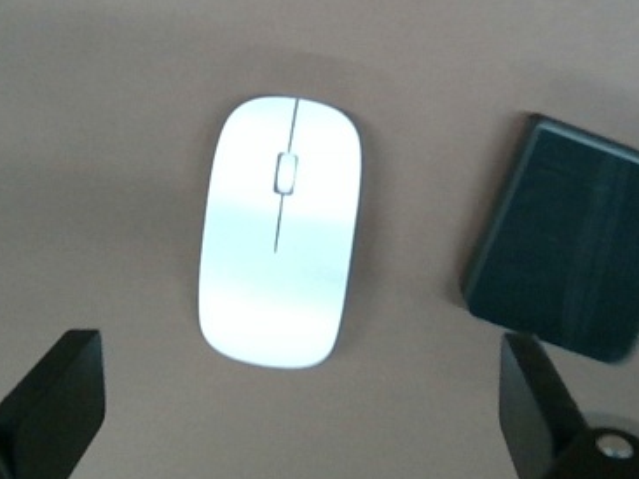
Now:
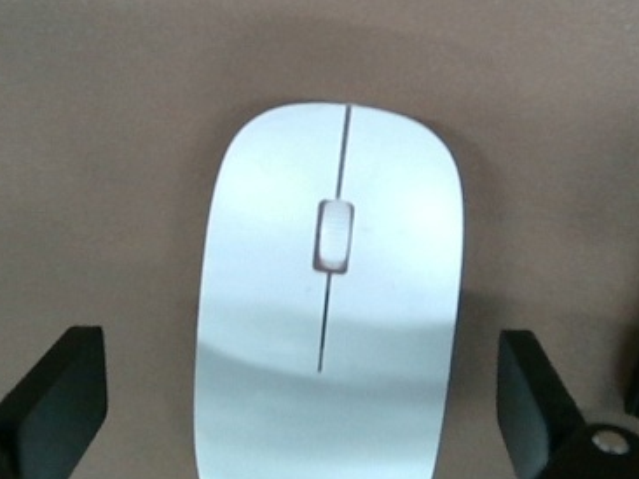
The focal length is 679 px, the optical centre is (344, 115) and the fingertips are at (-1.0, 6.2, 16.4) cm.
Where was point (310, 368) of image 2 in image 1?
[270, 249]
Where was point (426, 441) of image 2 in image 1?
[336, 301]
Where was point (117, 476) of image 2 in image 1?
[140, 329]
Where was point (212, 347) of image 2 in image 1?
[214, 234]
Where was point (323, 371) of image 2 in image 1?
[278, 251]
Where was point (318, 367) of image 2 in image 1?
[275, 249]
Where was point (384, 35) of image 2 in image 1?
[320, 58]
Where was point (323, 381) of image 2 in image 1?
[278, 257]
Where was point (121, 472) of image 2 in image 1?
[143, 327]
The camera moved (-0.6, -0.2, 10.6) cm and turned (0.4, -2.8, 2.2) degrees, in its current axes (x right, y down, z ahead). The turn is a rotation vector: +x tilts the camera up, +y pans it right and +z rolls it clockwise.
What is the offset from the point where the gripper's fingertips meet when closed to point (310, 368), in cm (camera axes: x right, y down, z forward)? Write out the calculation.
In image 1: (270, 249)
Lens distortion: small
Without the rotation = (270, 249) rotated by (-0.4, 2.8, -2.2) degrees = (309, 255)
Shift in y = 255 - 368 = -113 px
Pixels from centre = 255 - 115 = 140 px
Depth = (focal length · move down - pixels from centre · move ahead) / shift = (679 · (-0.2) - 140 · 10.6) / (-113) = (-135.8 - 1484) / (-113) = -1619.8 / (-113) = 14.3 cm
Right of the camera = (x - centre x) · depth / focal length = (310 - 344) · 14.3 / 679 = -0.7 cm
Down from the camera = (y - centre y) · depth / focal length = (368 - 115) · 14.3 / 679 = 5.3 cm
From the fingertips = (right, down, depth) - fingertips = (-0.7, 5.3, 14.3) - (-1.0, 6.2, 16.4) = (0.3, -0.9, -2.1) cm
Between the fingers? maybe
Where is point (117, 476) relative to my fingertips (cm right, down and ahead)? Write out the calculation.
In image 1: (140, 329)
Lens distortion: small
Without the rotation = (140, 329) rotated by (-0.4, 2.8, -2.2) degrees = (184, 338)
Shift in y = 338 - 476 = -138 px
Pixels from centre = 338 - 115 = 223 px
Depth = (focal length · move down - pixels from centre · move ahead) / shift = (679 · (-0.2) - 223 · 10.6) / (-138) = (-135.8 - 2363.8) / (-138) = -2499.6 / (-138) = 18.1 cm
Right of the camera = (x - centre x) · depth / focal length = (117 - 344) · 18.1 / 679 = -6.1 cm
Down from the camera = (y - centre y) · depth / focal length = (476 - 115) · 18.1 / 679 = 9.6 cm
From the fingertips = (right, down, depth) - fingertips = (-6.1, 9.6, 18.1) - (-1.0, 6.2, 16.4) = (-5.1, 3.4, 1.7) cm
Between the fingers? no
